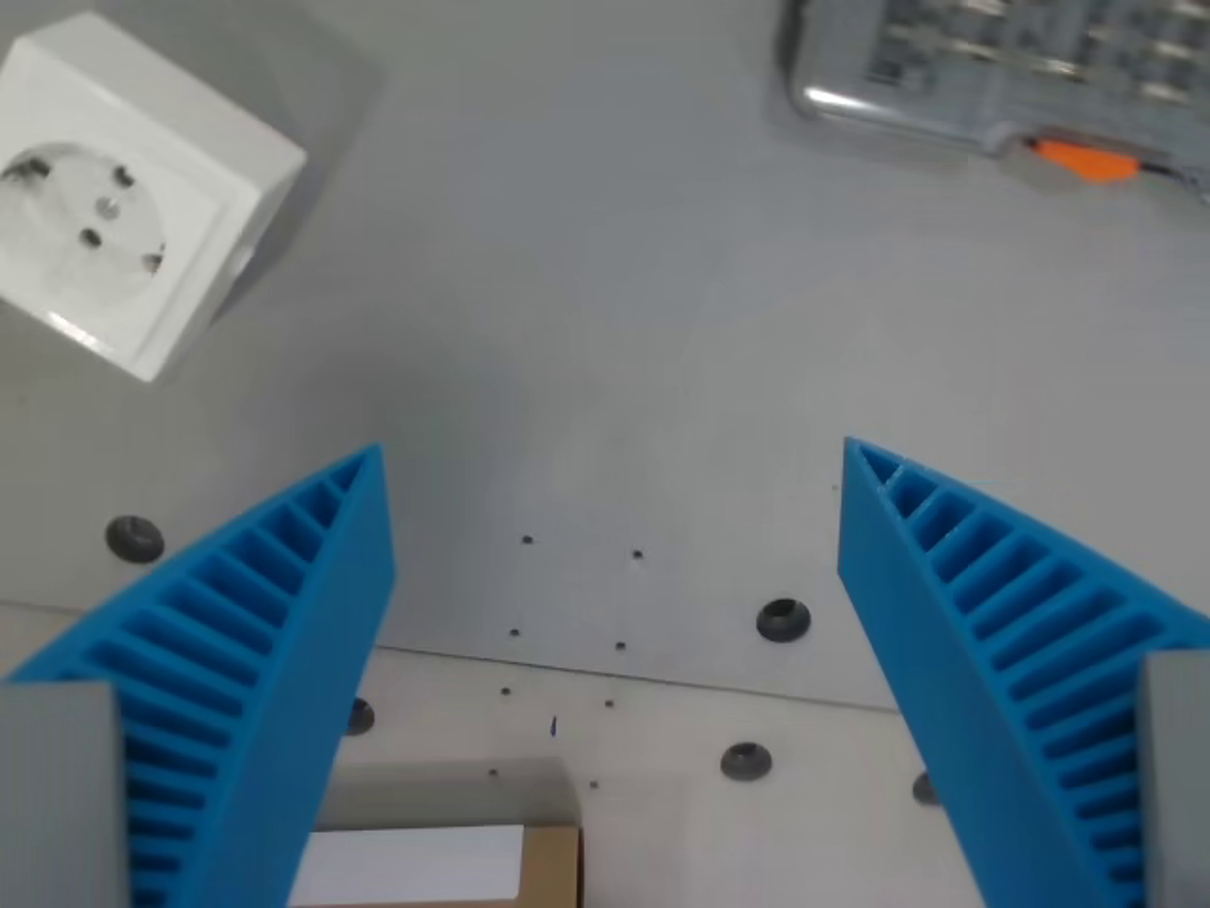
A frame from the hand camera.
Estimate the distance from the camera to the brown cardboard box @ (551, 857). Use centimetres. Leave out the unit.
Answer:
39.8
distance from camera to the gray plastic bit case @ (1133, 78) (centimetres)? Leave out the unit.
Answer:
28.9
